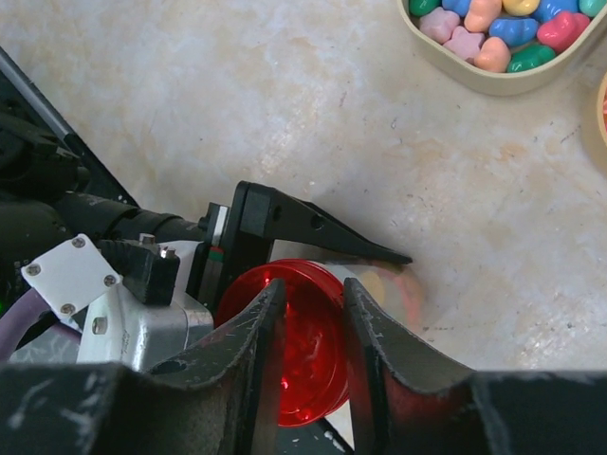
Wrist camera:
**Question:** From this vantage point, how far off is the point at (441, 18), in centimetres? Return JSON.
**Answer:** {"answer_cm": 23}

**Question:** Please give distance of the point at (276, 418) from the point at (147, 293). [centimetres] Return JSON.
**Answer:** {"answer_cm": 5}

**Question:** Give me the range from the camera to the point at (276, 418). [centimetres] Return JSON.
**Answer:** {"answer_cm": 12}

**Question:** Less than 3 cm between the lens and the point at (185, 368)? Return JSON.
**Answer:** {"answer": false}

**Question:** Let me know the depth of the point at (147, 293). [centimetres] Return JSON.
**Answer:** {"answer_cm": 12}

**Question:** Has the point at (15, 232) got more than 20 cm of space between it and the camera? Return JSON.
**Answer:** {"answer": false}

